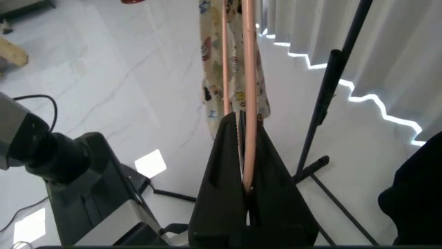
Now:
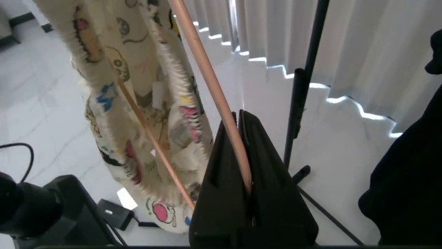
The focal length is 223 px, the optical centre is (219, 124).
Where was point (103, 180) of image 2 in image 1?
[124, 146]
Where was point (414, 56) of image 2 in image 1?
out of view
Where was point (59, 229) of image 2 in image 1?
[85, 180]
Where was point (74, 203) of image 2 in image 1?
[100, 158]
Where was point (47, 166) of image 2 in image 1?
[74, 128]
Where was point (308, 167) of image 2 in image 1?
[327, 157]
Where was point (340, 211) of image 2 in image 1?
[355, 206]
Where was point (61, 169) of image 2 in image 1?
[86, 132]
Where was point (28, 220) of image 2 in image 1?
[60, 167]
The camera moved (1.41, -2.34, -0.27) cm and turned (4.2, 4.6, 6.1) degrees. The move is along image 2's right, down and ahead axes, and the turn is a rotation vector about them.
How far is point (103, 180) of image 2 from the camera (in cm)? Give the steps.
Same point in image 1: (124, 146)
Lens distortion: small
With the camera's turn undone = (124, 146) rotated by (-4.2, -4.6, -6.1) degrees = (105, 175)
Shift in y = 175 - 180 = -5 px, too small to triangulate
Depth by eye ≈ 122.2 cm
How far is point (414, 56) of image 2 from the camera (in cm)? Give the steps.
Same point in image 1: out of view, so can't triangulate
Depth by eye ≈ 95.4 cm
